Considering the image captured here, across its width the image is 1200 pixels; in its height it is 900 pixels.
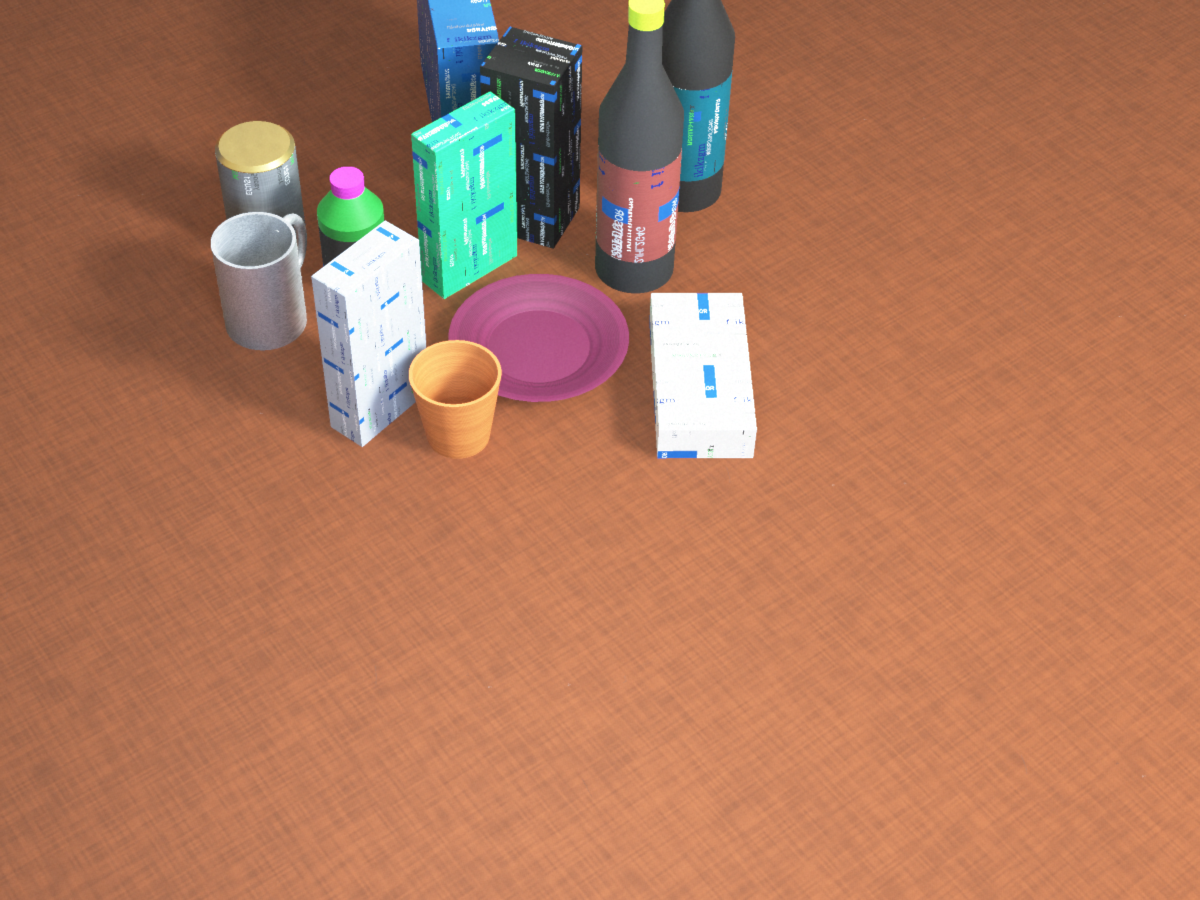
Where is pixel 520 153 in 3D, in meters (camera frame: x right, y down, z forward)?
(-0.074, -0.276, 1.746)

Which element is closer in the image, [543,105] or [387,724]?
[387,724]

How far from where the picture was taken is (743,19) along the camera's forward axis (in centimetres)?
207.5

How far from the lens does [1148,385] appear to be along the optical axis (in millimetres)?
1714

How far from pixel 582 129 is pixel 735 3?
0.283 meters

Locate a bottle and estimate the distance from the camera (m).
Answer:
[639, 163], 1.662 m

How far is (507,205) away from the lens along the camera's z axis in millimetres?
1753

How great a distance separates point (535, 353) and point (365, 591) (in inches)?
11.95

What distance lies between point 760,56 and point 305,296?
0.594 m

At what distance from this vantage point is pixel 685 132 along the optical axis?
178.4 centimetres

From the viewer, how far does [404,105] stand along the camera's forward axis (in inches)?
77.24

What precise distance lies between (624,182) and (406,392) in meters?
0.272

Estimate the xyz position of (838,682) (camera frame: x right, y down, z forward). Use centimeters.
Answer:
(19.0, 18.5, 148.9)

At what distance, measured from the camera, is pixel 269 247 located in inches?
67.78

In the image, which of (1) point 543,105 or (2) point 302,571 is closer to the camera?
(2) point 302,571

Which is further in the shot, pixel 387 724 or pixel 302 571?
pixel 302 571

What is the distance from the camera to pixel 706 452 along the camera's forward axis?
1638 millimetres

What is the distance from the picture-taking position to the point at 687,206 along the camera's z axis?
6.081 ft
